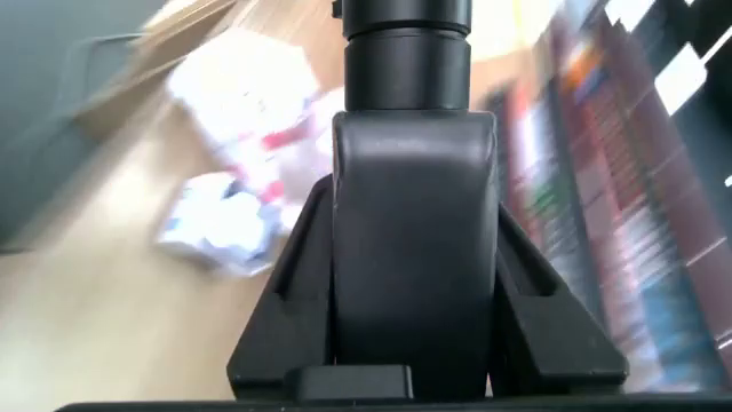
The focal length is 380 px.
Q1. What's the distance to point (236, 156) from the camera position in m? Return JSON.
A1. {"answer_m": 0.50}

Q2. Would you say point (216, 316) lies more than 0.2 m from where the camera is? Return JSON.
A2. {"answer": true}

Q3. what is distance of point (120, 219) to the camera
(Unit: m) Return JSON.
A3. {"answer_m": 0.40}

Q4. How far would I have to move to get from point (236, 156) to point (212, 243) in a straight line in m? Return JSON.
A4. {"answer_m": 0.12}

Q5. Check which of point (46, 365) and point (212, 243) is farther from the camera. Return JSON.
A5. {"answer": "point (212, 243)"}

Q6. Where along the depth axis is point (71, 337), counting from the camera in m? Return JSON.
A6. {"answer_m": 0.35}

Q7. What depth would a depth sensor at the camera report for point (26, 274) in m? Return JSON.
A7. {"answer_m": 0.33}

